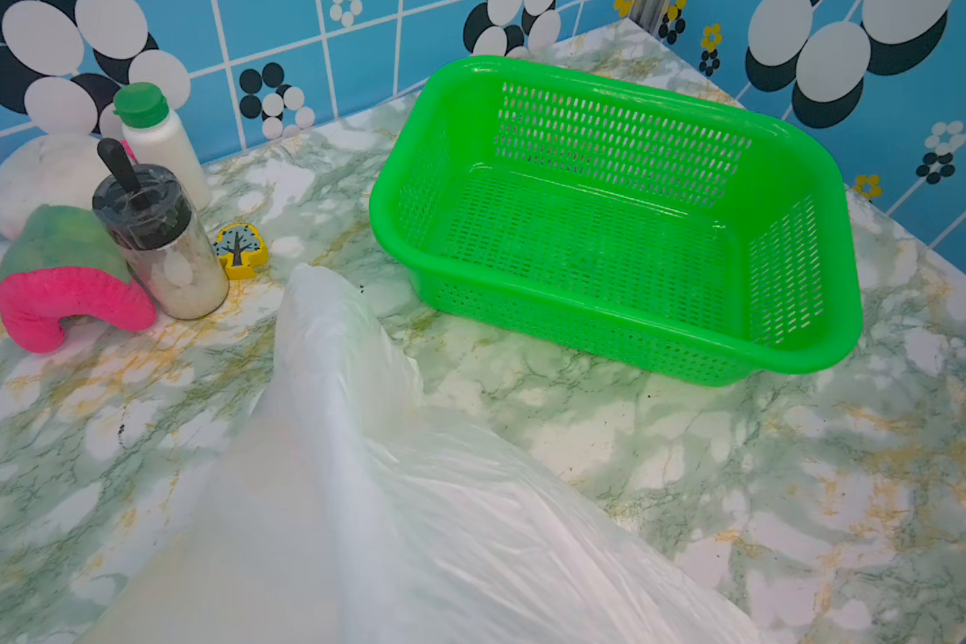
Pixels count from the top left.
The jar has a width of 6.1 cm.
